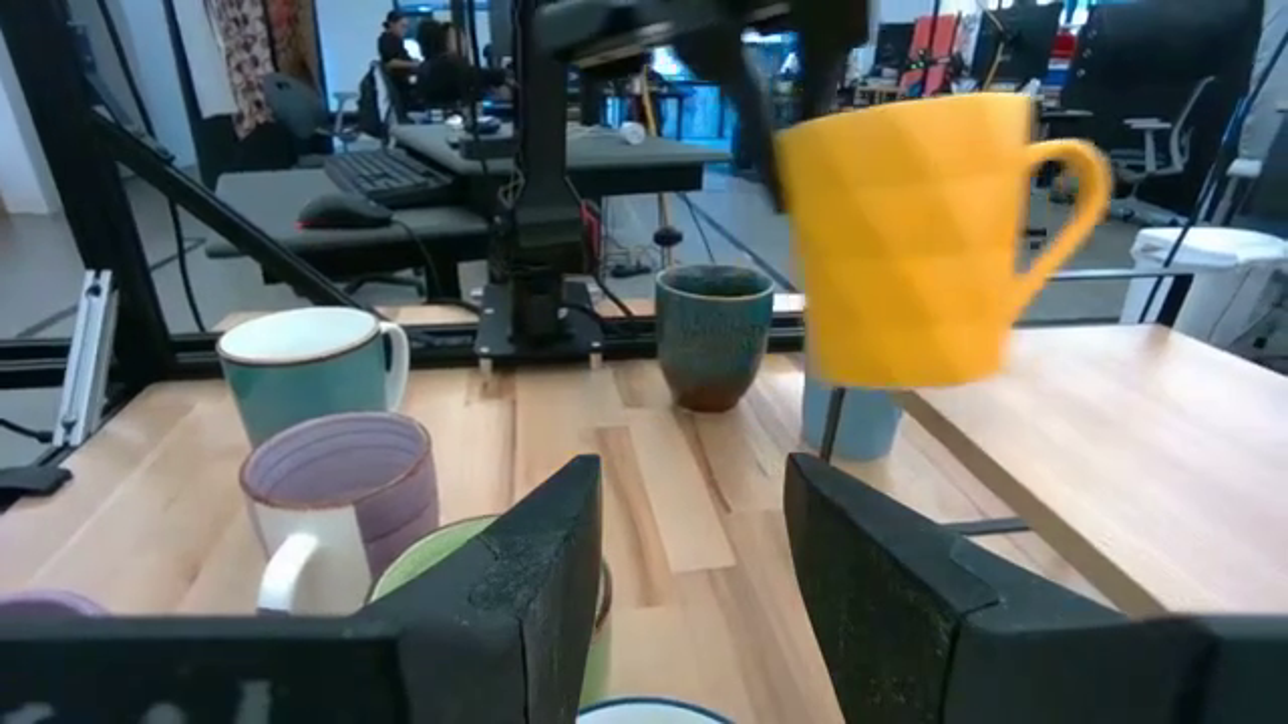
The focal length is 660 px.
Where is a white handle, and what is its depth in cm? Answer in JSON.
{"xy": [399, 365], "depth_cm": 48.7}
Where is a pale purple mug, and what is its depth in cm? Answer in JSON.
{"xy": [337, 475], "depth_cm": 34.9}
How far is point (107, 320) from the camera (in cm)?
54.0
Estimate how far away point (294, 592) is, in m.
0.272
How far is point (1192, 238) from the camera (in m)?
2.163
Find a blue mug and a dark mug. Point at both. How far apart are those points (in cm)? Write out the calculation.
Blue mug: at (310, 369), depth ≈ 38.1 cm
Dark mug: at (731, 332), depth ≈ 52.5 cm
Difference in the image plane ≈ 26.7 cm
Depth difference = 52.5 - 38.1 = 14.4 cm
Straight-line distance = √(difference in the image plane² + depth difference²) = √(26.7² + 14.4²) = 30.3 cm
